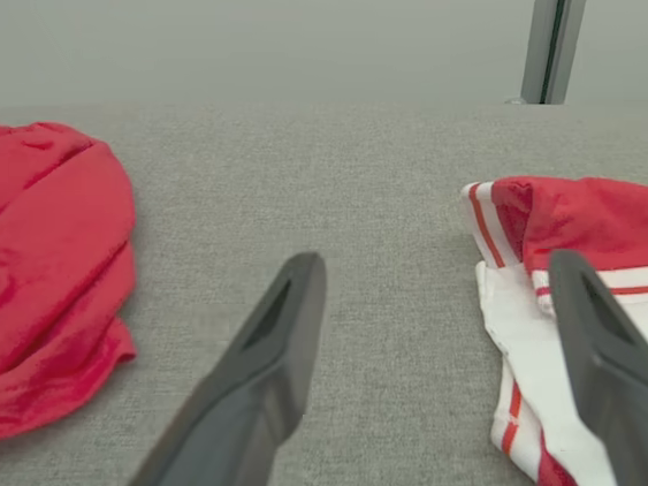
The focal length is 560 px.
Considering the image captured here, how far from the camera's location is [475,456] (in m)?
0.182

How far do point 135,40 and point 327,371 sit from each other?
2.130 ft

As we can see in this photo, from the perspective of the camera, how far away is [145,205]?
12.44 inches

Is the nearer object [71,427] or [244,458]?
[244,458]

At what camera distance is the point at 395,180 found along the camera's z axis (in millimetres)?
320

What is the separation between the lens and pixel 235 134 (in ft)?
1.287

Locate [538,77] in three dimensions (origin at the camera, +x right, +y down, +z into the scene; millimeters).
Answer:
(285, -224, 714)

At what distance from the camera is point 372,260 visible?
263mm

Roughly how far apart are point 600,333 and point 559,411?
11.0 centimetres

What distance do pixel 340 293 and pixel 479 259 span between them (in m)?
0.067

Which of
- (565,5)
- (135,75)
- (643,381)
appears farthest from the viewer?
(135,75)

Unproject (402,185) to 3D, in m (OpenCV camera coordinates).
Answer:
(0.044, -0.032, 0.315)

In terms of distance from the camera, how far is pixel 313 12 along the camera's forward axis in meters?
0.698

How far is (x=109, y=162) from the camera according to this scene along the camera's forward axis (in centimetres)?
31.1

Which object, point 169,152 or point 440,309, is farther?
point 169,152

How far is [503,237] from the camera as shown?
0.239 meters

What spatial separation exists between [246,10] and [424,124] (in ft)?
1.327

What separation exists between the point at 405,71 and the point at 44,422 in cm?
63.0

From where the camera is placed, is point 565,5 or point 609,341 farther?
point 565,5

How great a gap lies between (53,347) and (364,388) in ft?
0.349

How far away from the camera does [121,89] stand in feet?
2.582

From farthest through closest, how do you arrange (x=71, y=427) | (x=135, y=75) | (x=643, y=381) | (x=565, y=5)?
(x=135, y=75), (x=565, y=5), (x=71, y=427), (x=643, y=381)

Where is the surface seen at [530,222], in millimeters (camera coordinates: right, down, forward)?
(84, -8, 222)
